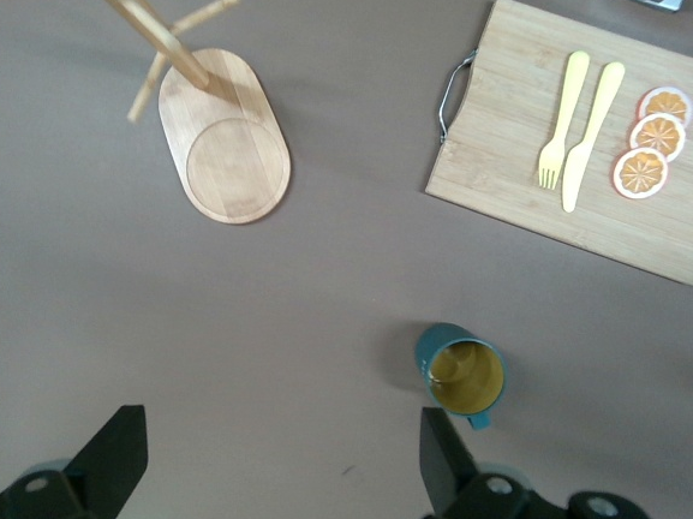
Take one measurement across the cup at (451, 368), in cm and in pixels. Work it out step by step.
True span ≈ 10.3 cm
Edge pixels: (415, 348), (499, 395)
Span in pixels = √((499 - 415)² + (395 - 348)²) = 96 px
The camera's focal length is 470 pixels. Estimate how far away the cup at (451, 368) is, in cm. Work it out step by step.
Distance = focal length · true span / span in pixels = 470 · 10.3 / 96 = 50.4 cm
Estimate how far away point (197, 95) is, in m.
0.568
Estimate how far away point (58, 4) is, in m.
0.588
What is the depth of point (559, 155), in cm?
52.9
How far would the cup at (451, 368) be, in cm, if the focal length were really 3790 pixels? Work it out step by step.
Distance = focal length · true span / span in pixels = 3790 · 10.3 / 96 = 406.6 cm
